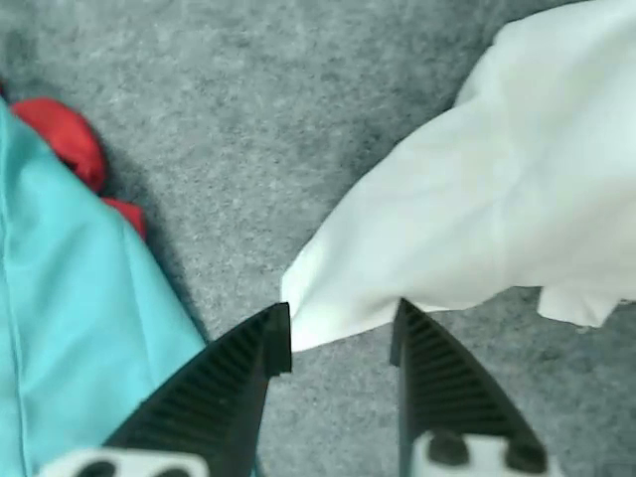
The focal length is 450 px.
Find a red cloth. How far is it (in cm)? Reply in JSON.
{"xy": [65, 140], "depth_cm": 16.2}
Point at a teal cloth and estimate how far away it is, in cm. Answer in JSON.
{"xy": [71, 298], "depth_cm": 16.3}
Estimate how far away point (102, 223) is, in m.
0.16
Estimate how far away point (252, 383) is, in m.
0.10
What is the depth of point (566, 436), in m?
0.19
